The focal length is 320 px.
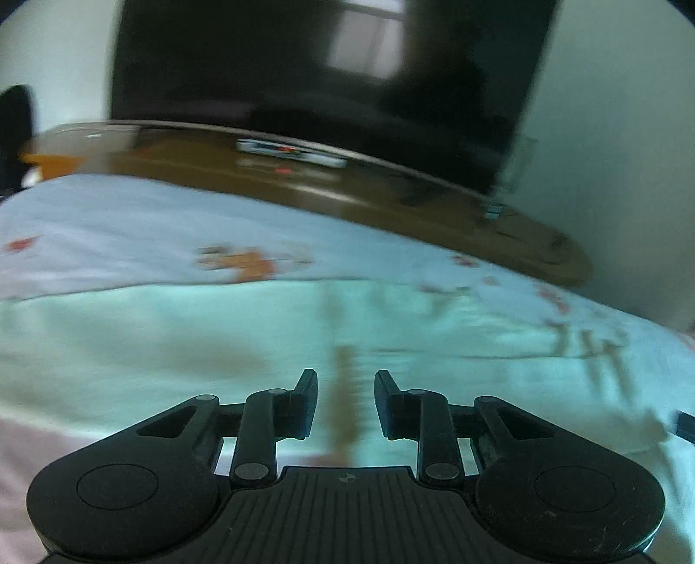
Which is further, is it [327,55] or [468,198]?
[468,198]

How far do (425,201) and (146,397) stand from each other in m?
0.770

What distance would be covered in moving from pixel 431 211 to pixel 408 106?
0.265 metres

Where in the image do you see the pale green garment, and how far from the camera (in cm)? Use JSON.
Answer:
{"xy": [217, 346], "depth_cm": 18.4}

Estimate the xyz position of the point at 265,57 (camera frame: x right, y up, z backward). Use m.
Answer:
(-0.201, 0.596, -0.613)

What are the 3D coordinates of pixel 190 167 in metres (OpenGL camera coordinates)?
(-0.389, 0.330, -0.693)

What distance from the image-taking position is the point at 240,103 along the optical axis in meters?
0.694

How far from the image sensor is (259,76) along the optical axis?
647 mm

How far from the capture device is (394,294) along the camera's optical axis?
27.6 centimetres

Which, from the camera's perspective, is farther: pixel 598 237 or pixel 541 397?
pixel 598 237

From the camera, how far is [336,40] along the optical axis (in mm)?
579

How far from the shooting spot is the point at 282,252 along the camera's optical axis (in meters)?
0.283

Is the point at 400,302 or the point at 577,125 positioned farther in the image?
the point at 577,125

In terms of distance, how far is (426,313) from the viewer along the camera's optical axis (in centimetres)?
26.9

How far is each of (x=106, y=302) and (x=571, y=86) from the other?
1280 millimetres

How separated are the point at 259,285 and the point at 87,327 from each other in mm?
132

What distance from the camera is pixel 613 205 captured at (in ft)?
3.032

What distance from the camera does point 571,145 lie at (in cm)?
83.7
